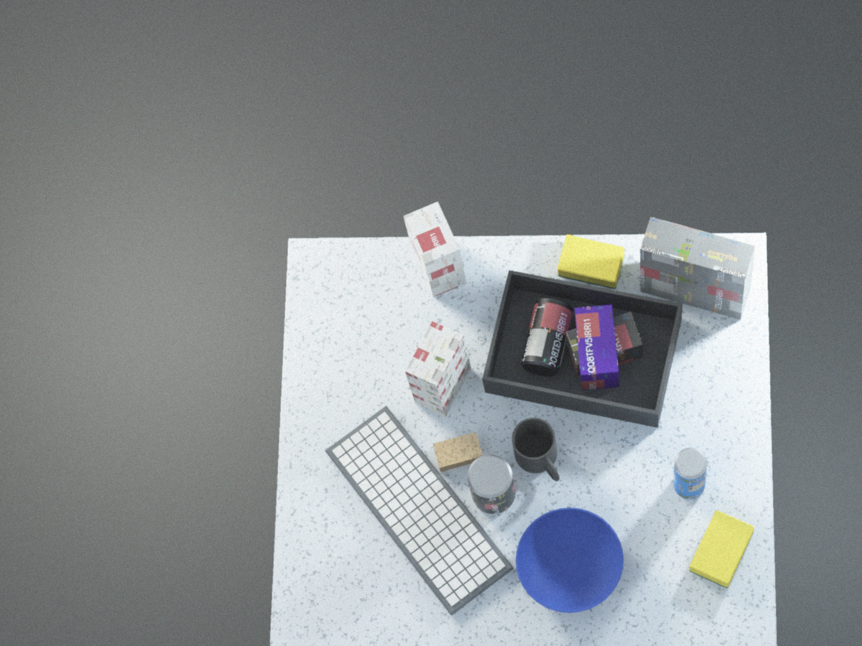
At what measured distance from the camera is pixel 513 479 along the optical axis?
12.729ft

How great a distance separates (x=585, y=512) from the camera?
3.878 m

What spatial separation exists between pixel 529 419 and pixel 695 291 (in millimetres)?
357

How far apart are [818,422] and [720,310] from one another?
0.881m

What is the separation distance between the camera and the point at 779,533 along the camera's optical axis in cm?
473.5

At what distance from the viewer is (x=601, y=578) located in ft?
12.728

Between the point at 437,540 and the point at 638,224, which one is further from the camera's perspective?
the point at 638,224

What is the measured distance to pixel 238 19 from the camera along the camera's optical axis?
17.159 ft

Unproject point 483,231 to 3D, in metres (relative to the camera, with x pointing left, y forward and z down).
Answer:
(-0.111, 5.009, -0.195)

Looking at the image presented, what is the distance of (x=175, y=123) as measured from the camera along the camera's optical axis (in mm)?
5158

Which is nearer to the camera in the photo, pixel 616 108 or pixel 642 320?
pixel 642 320

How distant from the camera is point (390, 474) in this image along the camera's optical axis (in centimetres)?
396.4

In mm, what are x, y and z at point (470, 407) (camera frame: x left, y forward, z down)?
(-67, 4010, 144)

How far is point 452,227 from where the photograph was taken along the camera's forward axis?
197.59 inches

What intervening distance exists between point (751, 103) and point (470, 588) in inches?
63.18

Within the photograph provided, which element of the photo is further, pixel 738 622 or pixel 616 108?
pixel 616 108

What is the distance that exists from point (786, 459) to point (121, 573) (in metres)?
1.380
